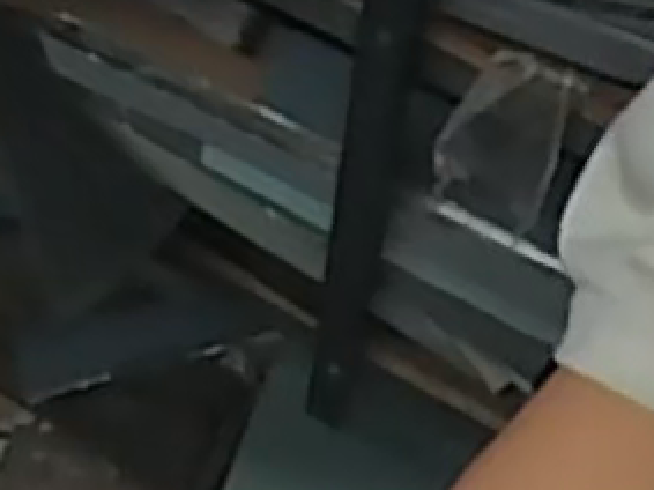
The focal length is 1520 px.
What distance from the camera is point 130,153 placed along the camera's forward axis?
1009mm

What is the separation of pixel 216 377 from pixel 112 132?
0.342m

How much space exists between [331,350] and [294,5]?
0.287 meters

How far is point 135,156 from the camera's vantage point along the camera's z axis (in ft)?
3.305

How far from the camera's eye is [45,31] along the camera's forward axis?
3.226 feet

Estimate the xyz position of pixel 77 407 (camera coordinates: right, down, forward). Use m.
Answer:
(-0.223, 0.145, 1.364)

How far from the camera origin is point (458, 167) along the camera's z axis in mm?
781

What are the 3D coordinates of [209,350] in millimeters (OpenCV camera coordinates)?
(-100, 89, 1296)

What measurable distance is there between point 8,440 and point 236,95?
2.214ft

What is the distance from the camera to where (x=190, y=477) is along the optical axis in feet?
4.160

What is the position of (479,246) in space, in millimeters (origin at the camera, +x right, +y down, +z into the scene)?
(88, 0, 884)

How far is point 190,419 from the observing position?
1.273 m

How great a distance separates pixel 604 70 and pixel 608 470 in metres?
0.424

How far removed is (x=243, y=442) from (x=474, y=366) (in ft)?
1.049

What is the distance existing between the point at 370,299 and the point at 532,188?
0.220 meters

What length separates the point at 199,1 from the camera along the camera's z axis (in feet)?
3.035

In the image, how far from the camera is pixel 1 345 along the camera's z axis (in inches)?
51.90

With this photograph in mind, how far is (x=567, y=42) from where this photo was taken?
730 mm
